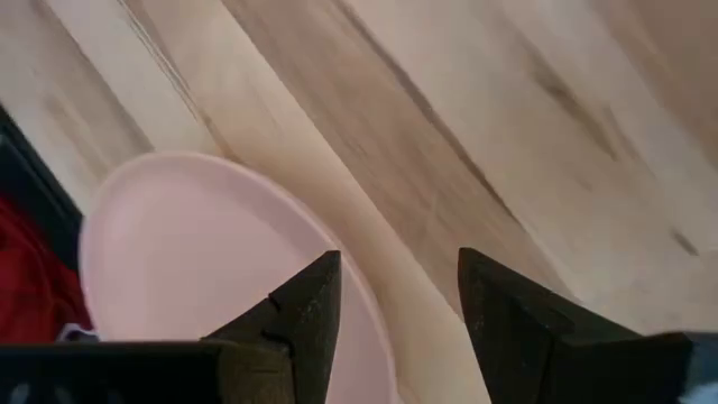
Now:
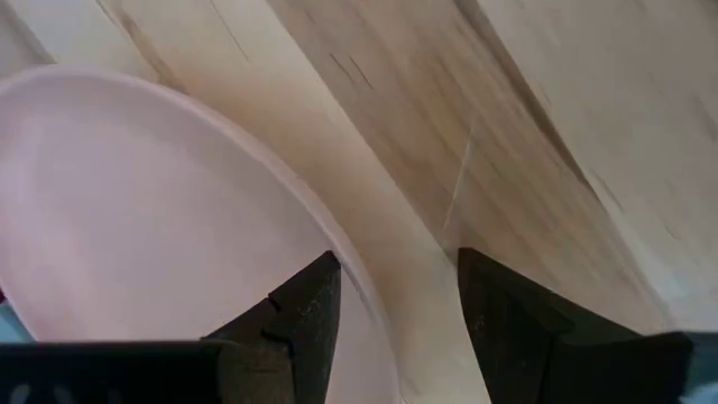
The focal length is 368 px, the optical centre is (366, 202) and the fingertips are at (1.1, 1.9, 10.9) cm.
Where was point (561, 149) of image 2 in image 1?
[498, 200]
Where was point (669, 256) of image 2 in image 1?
[580, 267]
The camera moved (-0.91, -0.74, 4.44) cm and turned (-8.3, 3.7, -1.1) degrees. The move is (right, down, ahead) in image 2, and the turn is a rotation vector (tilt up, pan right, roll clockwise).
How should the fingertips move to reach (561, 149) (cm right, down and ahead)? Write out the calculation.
Match in image 1: (498, 200)
Lens distortion: small
With the camera's turn undone = (498, 200) rotated by (8.3, -3.7, 1.1) degrees = (473, 149)
Disparity in x = 473 - 561 = -88 px
Pixels from centre = 473 - 366 = 107 px
Depth = (focal length * move right - pixels from centre * move ahead) / disparity = (368 * (-0.91) - 107 * 4.44) / (-88) = (-334.88 - 475.08) / (-88) = -809.96 / (-88) = 9.2 cm
Right of the camera = (x - centre x) * depth / focal length = (561 - 366) * 9.2 / 368 = 4.9 cm
Down from the camera = (y - centre y) * depth / focal length = (149 - 202) * 9.2 / 368 = -1.3 cm
From the fingertips = (right, down, depth) - fingertips = (4.9, -1.3, 9.2) - (1.1, 1.9, 10.9) = (3.8, -3.2, -1.7) cm
Would closing now pinch that exact spot? no
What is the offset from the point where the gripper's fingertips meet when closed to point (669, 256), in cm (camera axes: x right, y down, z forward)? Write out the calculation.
Match in image 1: (580, 267)
Lens distortion: small
With the camera's turn undone = (580, 267) rotated by (8.3, -3.7, 1.1) degrees = (546, 215)
Disparity in x = 546 - 669 = -123 px
Pixels from centre = 546 - 366 = 180 px
Depth = (focal length * move right - pixels from centre * move ahead) / disparity = (368 * (-0.91) - 180 * 4.44) / (-123) = (-334.88 - 799.2) / (-123) = -1134.08 / (-123) = 9.2 cm
Right of the camera = (x - centre x) * depth / focal length = (669 - 366) * 9.2 / 368 = 7.6 cm
Down from the camera = (y - centre y) * depth / focal length = (256 - 202) * 9.2 / 368 = 1.3 cm
From the fingertips = (right, down, depth) - fingertips = (7.6, 1.3, 9.2) - (1.1, 1.9, 10.9) = (6.5, -0.6, -1.7) cm
Would closing now pinch that exact spot? no
